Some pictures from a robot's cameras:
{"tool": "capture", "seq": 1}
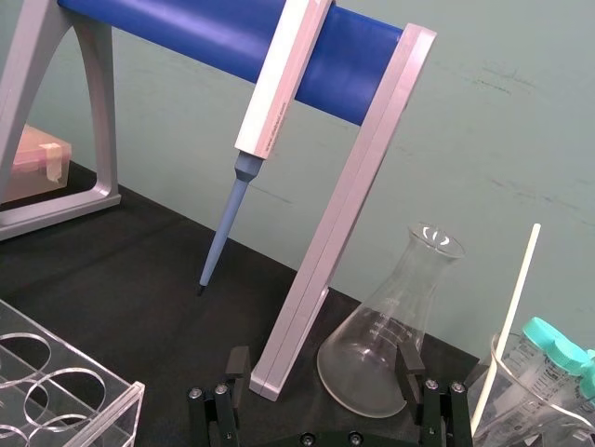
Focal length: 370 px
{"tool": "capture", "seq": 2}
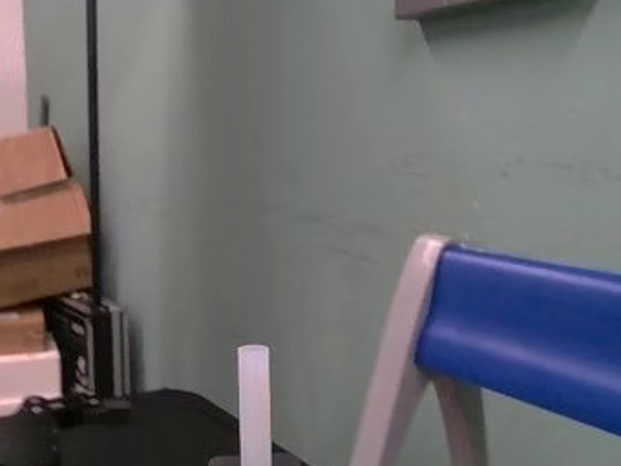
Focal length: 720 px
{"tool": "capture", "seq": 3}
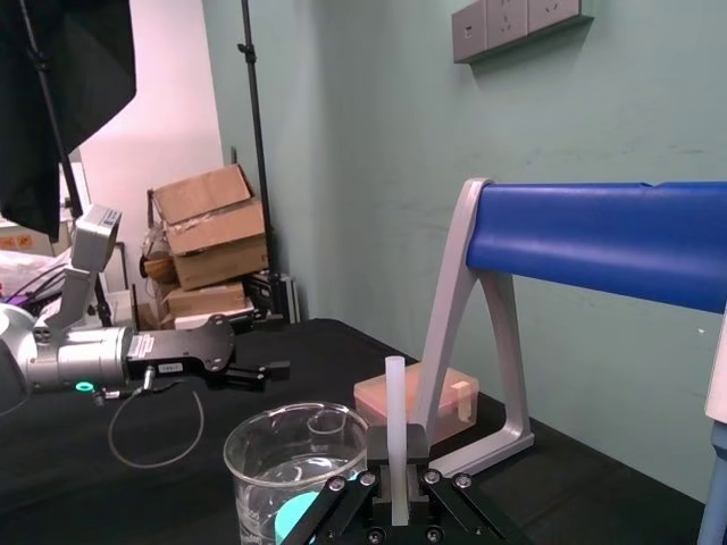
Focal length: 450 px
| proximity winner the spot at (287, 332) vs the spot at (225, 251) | The spot at (287, 332). |
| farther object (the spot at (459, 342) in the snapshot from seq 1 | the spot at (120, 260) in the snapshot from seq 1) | The spot at (459, 342) in the snapshot from seq 1. |
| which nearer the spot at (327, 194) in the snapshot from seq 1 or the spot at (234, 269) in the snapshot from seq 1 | The spot at (234, 269) in the snapshot from seq 1. |
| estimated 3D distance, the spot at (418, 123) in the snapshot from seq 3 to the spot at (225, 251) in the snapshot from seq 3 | 108.7 cm. |
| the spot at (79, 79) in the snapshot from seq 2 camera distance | 204.3 cm. |
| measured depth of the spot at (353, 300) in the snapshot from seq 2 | 109.0 cm. |
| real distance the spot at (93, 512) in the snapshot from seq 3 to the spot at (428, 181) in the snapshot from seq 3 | 84.6 cm. |
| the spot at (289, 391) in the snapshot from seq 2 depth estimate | 124.3 cm. |
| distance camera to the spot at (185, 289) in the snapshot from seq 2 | 155.0 cm. |
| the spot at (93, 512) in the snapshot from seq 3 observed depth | 39.7 cm. |
